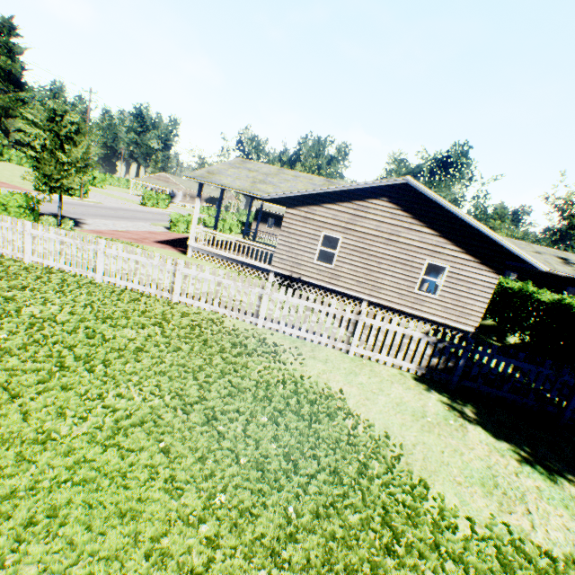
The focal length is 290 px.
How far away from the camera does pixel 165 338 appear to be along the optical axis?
5676 mm

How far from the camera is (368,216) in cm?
1359

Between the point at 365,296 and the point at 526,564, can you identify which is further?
the point at 365,296

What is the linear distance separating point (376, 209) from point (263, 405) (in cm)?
1150

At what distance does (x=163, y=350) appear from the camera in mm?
5301

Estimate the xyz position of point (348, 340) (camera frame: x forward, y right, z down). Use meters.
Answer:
(7.18, 1.51, 1.33)

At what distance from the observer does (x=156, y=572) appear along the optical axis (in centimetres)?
223

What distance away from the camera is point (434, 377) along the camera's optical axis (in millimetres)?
6926

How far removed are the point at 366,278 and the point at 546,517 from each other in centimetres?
1089

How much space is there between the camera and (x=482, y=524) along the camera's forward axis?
3.44 m

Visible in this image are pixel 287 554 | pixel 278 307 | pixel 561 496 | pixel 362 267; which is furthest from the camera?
pixel 362 267

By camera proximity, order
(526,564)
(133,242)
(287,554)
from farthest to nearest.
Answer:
1. (133,242)
2. (526,564)
3. (287,554)

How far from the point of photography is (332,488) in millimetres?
3357

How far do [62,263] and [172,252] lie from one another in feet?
27.4

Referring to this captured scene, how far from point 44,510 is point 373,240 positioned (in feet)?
44.3

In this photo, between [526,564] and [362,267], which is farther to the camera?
[362,267]

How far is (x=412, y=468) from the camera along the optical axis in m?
4.02

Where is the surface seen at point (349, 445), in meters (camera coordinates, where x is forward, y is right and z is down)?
(4.11, 0.89, 2.26)

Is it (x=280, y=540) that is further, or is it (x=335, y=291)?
(x=335, y=291)

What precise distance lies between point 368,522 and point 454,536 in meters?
1.03

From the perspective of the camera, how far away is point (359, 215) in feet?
44.9

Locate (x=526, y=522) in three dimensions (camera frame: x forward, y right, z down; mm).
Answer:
(3629, 3011, 2965)

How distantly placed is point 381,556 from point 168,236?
24.9 meters
